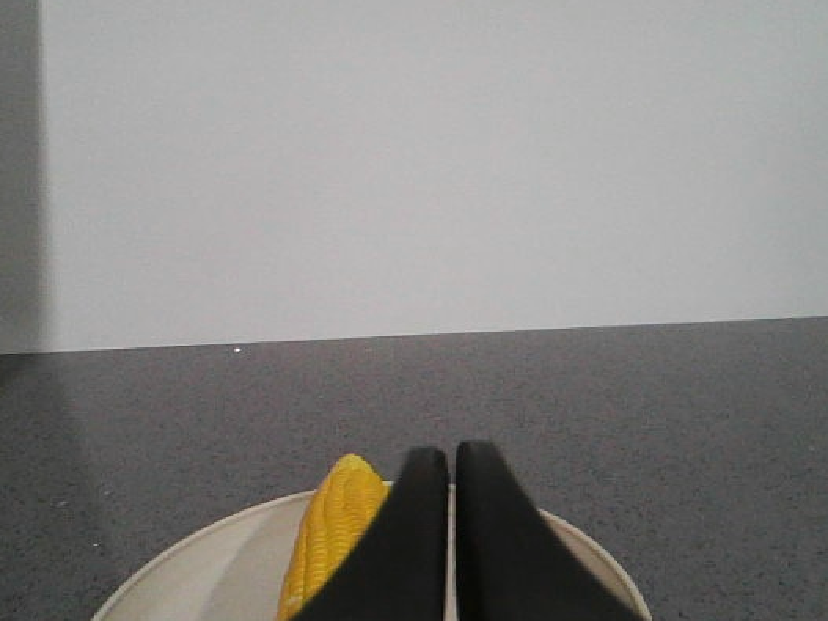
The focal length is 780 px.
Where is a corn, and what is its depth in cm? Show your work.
Location: (329, 532)
Edges: (276, 610), (370, 466)
Apparent span = √((370 - 276)² + (610 - 466)²) = 172 px
True span ≈ 6.7 cm
Distance from the camera = focal length × true span / apparent span = 780 × 6.7 / 172 = 30.4 cm
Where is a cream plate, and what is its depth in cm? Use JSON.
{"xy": [151, 609], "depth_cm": 30.0}
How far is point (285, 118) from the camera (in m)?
0.630
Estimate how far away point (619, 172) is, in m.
0.660
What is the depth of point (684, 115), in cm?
64.9
